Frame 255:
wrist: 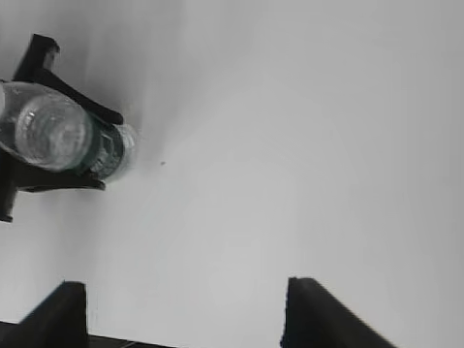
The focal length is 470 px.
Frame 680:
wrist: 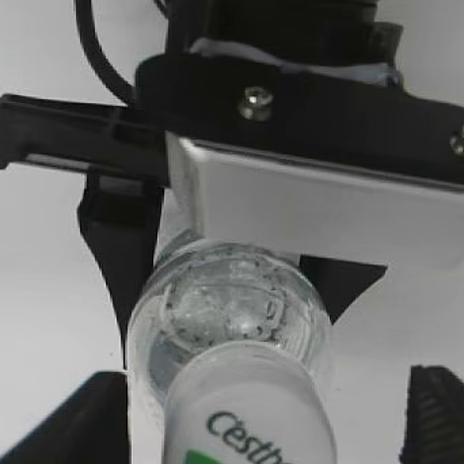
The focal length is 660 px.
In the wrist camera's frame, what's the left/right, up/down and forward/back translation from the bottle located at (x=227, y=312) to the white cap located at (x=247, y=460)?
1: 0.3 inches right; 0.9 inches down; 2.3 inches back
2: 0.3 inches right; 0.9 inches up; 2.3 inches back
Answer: 1
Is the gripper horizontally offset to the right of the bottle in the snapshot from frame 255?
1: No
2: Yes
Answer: 2
